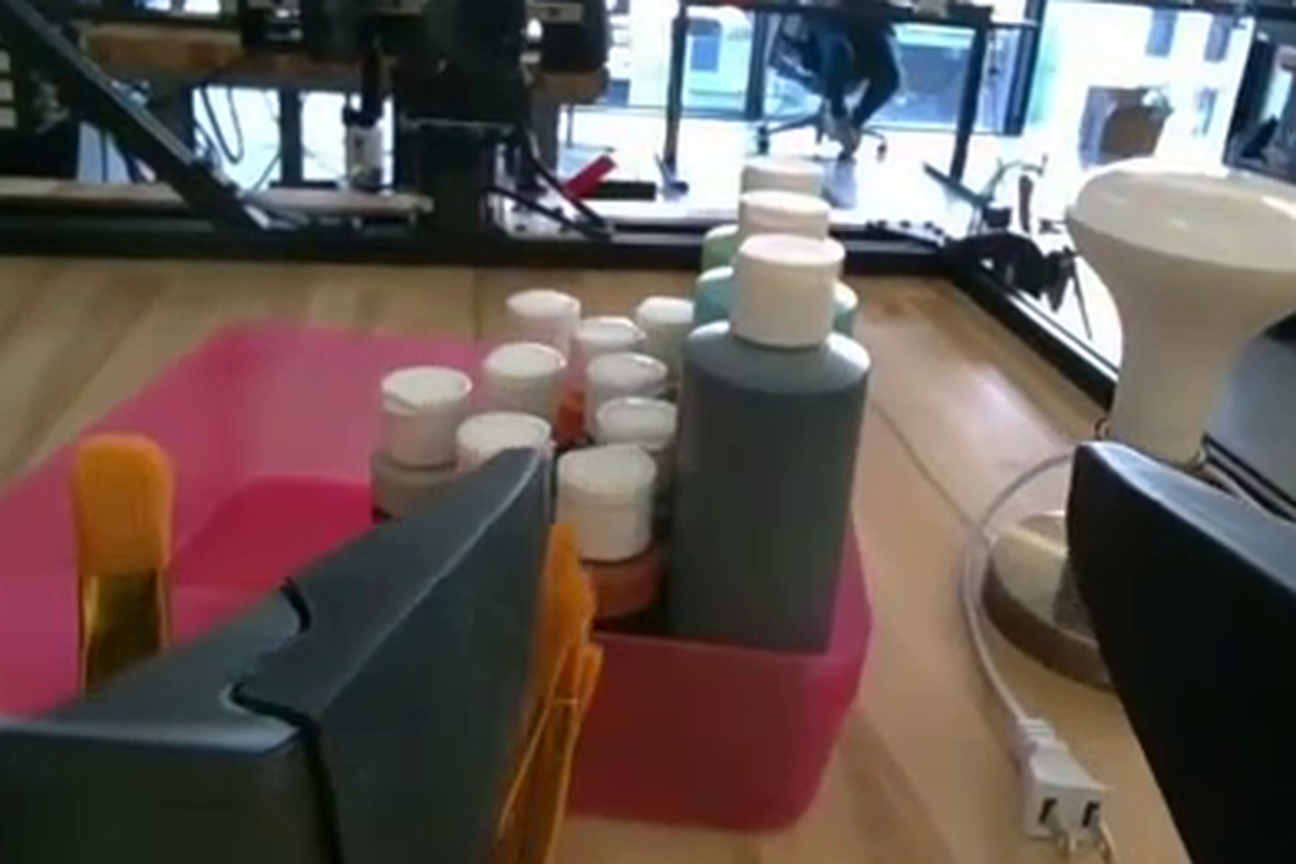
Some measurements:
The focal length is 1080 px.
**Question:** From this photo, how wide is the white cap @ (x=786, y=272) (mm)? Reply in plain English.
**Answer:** That'd be about 24mm.

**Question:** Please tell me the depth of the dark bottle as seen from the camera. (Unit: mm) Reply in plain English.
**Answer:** Close to 263mm.

